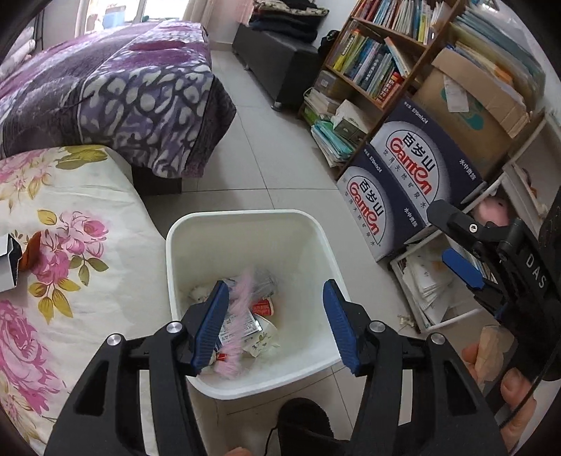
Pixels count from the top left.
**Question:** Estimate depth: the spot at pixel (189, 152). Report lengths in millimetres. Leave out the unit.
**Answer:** 406

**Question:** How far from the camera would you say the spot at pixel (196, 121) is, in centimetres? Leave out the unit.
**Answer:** 36.7

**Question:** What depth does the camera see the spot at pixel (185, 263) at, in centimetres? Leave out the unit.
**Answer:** 30.2

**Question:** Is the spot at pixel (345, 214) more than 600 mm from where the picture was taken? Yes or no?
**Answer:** yes

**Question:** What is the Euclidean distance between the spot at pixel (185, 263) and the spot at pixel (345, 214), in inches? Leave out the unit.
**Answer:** 24.9

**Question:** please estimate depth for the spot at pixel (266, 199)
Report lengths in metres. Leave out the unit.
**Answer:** 0.685

